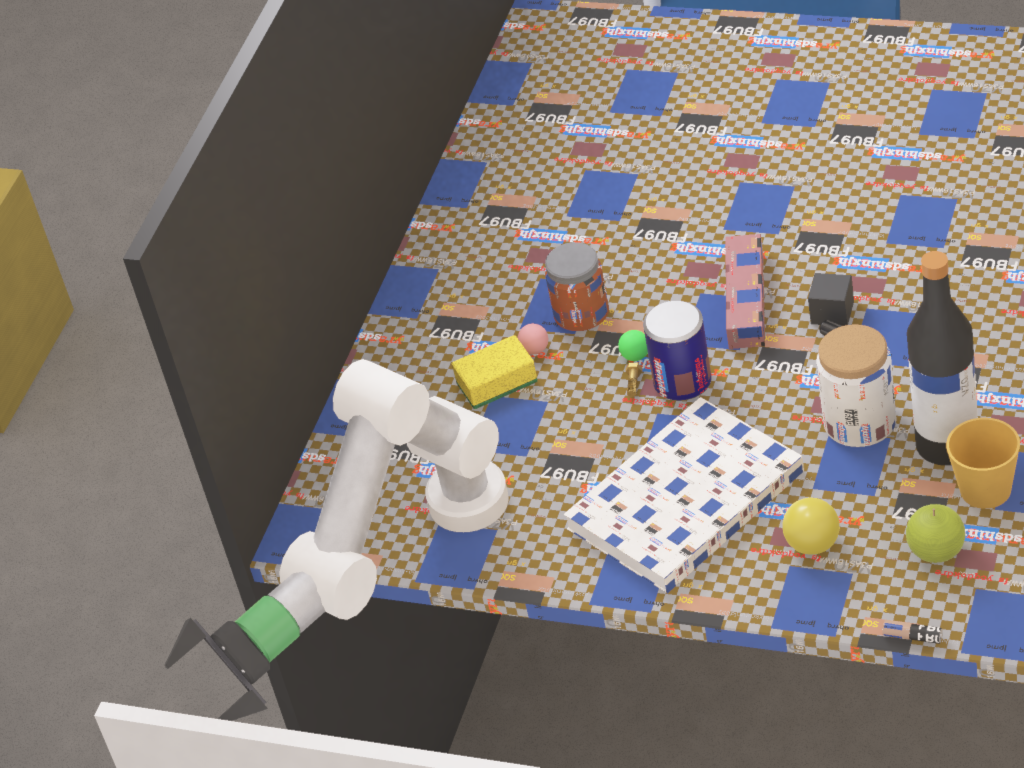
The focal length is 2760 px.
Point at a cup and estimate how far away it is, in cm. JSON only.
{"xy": [984, 460], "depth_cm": 327.2}
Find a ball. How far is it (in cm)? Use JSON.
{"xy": [633, 345], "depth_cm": 348.6}
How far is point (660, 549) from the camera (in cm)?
324.5
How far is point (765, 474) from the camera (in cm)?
330.3
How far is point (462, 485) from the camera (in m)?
3.32
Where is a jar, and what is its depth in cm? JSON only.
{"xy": [576, 287], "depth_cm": 351.0}
